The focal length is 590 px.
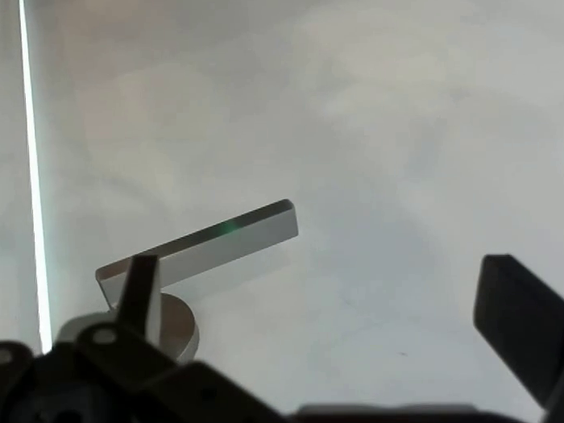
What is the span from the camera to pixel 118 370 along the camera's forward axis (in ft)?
0.335

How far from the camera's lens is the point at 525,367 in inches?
5.66

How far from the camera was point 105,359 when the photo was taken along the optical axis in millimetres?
105

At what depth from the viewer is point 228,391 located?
0.301 ft

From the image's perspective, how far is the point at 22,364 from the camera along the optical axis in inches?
4.00

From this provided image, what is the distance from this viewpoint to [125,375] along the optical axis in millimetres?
100

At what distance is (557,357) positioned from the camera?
13.3 centimetres
